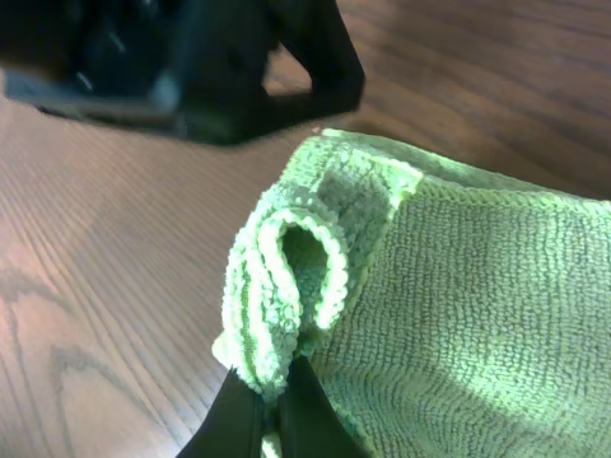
From the camera, how far is the spot at 409,157 in cm? Answer: 17.9 centimeters
For this image, determine the depth of the spot at 112,370. Measure in cm. Answer: 24.4 centimeters
Which of these two is further from the camera: the spot at 91,356, the spot at 288,381? Answer: the spot at 91,356
Checking: how far is the spot at 410,112 from the spot at 409,157 in cm? Answer: 2.7 centimeters
For the spot at 410,112 and the spot at 539,182, how much farther from the camera is the first in cm? Answer: 2.8 centimeters
Please compute the straight-line distance between the spot at 91,356 and the spot at 288,381. Measure in cm. Answer: 23.1 centimeters
